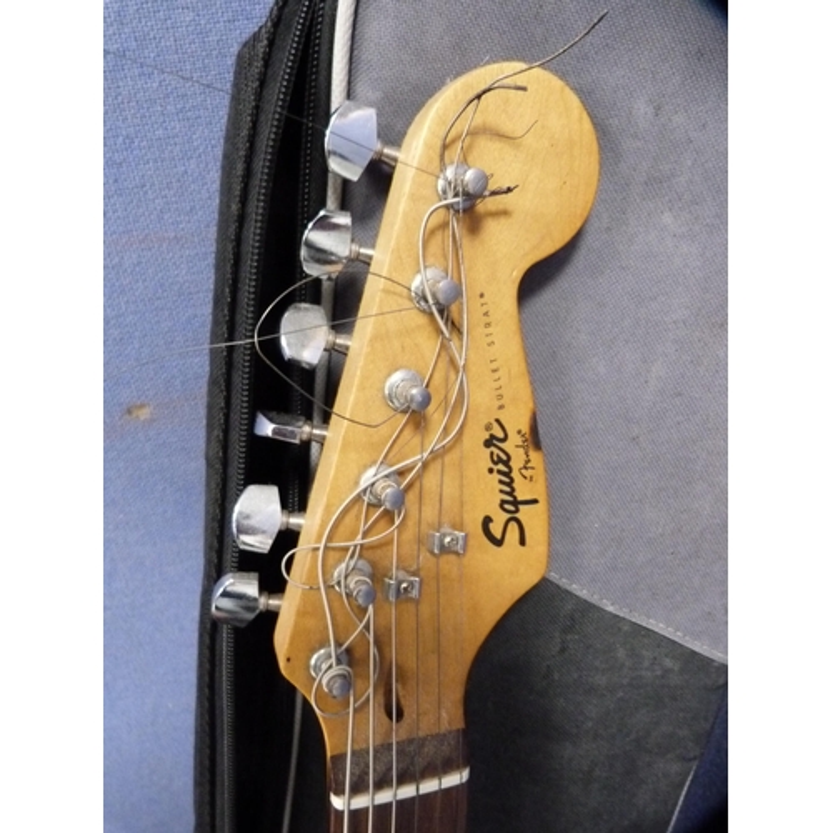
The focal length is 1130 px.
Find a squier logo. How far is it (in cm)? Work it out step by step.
Position in the image: (503, 488)
Edge pixels: (497, 420), (505, 542)
Apparent size = √((505 − 497)² + (542 − 420)²) = 122 px
True size ≈ 3.2 cm
Distance from the camera = focal length × true size ÷ apparent size = 1130 × 3.2 ÷ 122 = 29.6 cm
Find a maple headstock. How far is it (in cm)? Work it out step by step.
Position in the image: (445, 438)
Edge pixels: (365, 743), (520, 64)
Apparent size = √((520 − 365)² + (743 − 64)²) = 696 px
True size ≈ 17.7 cm
Distance from the camera = focal length × true size ÷ apparent size = 1130 × 17.7 ÷ 696 = 28.7 cm
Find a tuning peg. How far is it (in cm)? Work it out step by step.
Position in the image: (355, 142)
Edge pixels: (344, 104), (360, 175)
Apparent size = √((360 − 344)² + (175 − 104)²) = 73 px
True size ≈ 1.7 cm
Distance from the camera = focal length × true size ÷ apparent size = 1130 × 1.7 ÷ 73 = 26.3 cm
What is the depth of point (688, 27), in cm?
32.7
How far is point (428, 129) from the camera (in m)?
0.272
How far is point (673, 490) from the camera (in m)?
0.355
